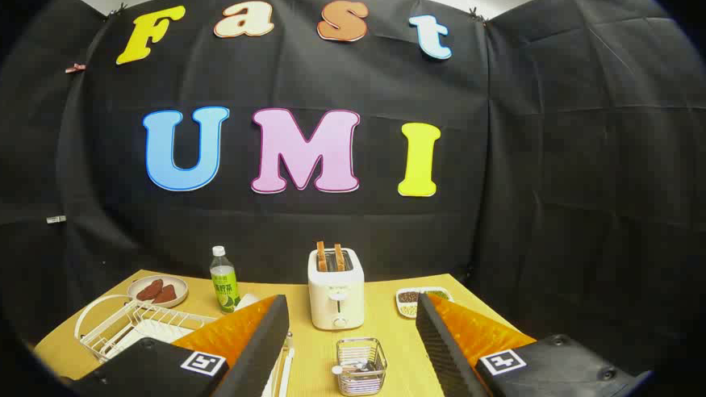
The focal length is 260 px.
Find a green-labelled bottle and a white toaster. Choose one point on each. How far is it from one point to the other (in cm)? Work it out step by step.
Green-labelled bottle: at (225, 279), depth ≈ 51.6 cm
White toaster: at (336, 290), depth ≈ 50.2 cm
Gap in the image plane ≈ 25.5 cm
Depth gap = 51.6 - 50.2 = 1.4 cm
Total distance = sqrt(gap in the image plane^2 + depth gap^2) = sqrt(25.5^2 + 1.4^2) = 25.5 cm
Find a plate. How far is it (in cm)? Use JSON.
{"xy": [181, 294], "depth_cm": 55.2}
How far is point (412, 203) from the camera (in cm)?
93.0
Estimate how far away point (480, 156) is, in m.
0.997
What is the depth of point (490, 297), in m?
0.980
